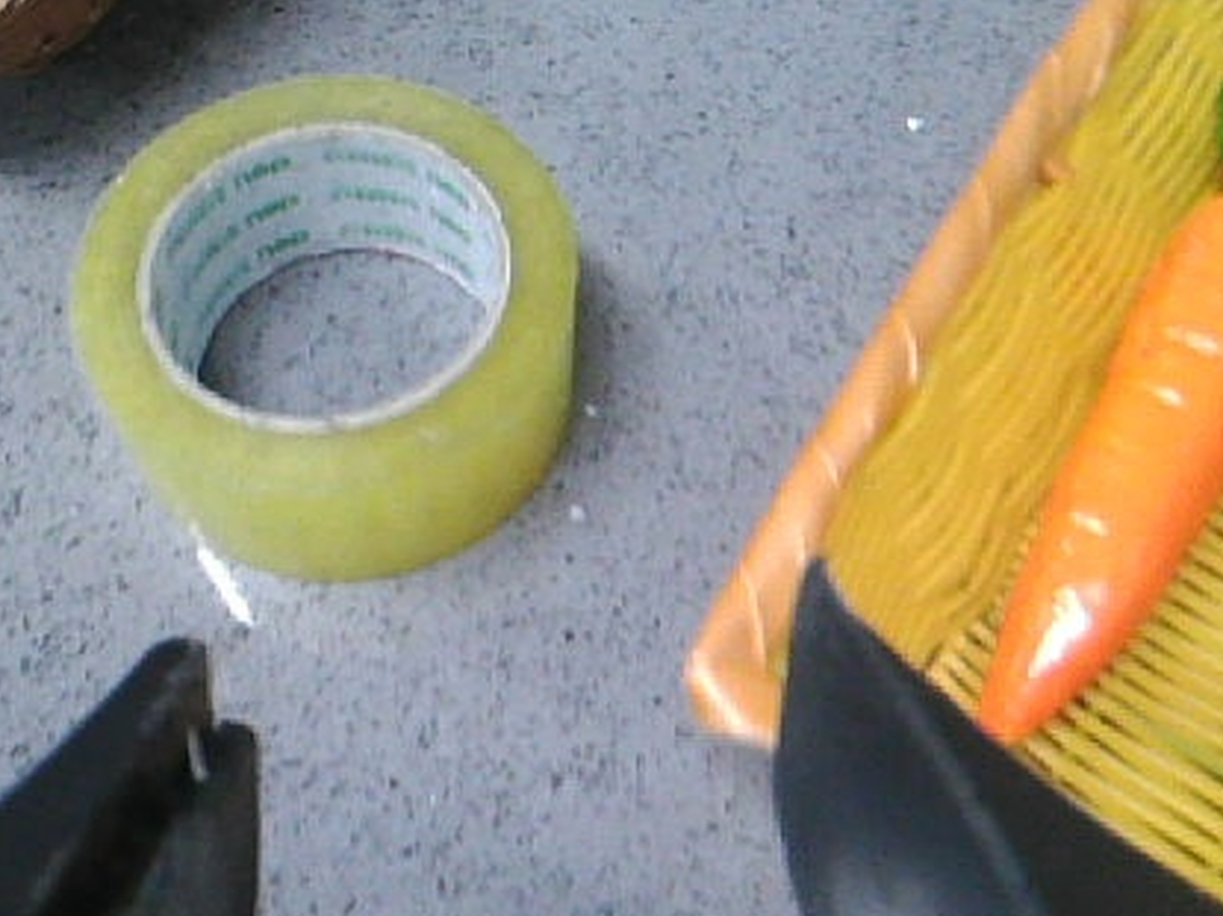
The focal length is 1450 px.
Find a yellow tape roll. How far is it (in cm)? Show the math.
Position in the image: (287, 172)
Edges: (324, 78), (324, 578)
Apparent span = 578 - 78 = 500 px
Real span ~ 11.7 cm
Depth = focal length * real span / apparent span = 1450 * 11.7 / 500 = 33.9 cm
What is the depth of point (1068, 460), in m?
0.306
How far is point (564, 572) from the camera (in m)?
0.328
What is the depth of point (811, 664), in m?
0.104
